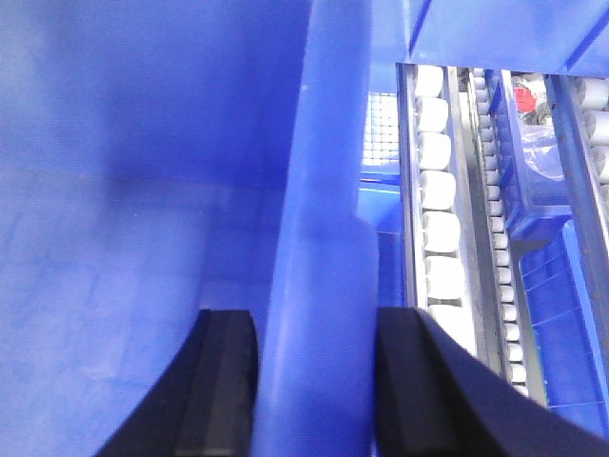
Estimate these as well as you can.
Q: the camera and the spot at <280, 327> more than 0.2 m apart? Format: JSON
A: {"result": false}
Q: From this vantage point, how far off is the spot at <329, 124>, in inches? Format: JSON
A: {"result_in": 4.7}
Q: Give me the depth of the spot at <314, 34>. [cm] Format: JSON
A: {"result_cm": 12.7}
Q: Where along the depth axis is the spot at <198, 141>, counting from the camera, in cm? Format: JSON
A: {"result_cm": 26.7}
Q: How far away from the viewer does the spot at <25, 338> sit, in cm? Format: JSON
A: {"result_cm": 26.5}
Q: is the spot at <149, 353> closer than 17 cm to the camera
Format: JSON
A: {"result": false}
